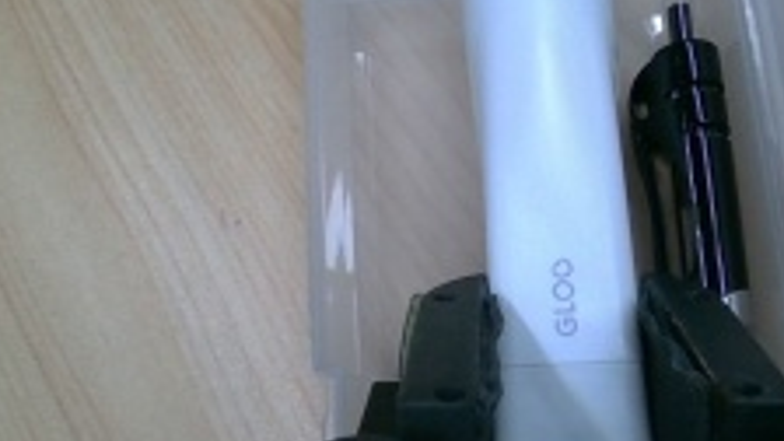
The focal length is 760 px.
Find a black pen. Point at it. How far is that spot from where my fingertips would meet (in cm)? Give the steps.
Where the fingertips would meet: at (563, 327), depth ~ 11.2 cm
Black pen: at (694, 162), depth ~ 12.5 cm
Ahead = object depth - fingertip depth = 12.5 - 11.2 = 1.3 cm
Right of the fingertips ~ 2.3 cm
Down from the fingertips ~ -2.6 cm
Straight-line distance = sqrt(ahead**2 + right**2 + down**2) = sqrt(1.3**2 + 2.3**2 + (-2.6)**2) = 3.7 cm
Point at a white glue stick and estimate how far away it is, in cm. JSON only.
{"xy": [558, 127], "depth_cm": 9.8}
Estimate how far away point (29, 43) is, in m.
0.15
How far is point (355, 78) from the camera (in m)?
0.14
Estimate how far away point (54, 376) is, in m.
0.14
